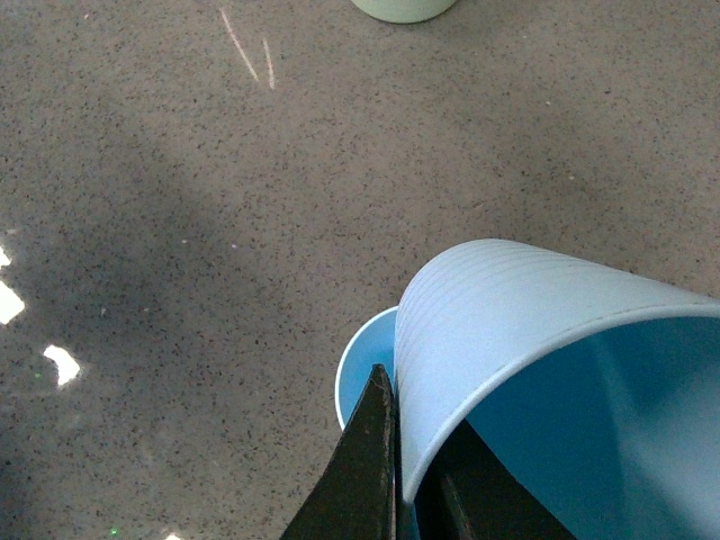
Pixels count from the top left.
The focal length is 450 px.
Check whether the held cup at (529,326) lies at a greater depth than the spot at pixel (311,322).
No.

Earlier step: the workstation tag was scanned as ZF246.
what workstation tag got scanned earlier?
The workstation tag scanned earlier was ZF246.

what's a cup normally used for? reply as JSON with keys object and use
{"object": "cup", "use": "holding drinks"}

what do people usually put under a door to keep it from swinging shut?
a doorstop

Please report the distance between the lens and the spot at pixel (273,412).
10.3 in.

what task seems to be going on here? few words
moving a light blue cup

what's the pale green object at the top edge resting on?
It's resting on the grey speckled surface.

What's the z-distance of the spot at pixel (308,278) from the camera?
11.2 in.

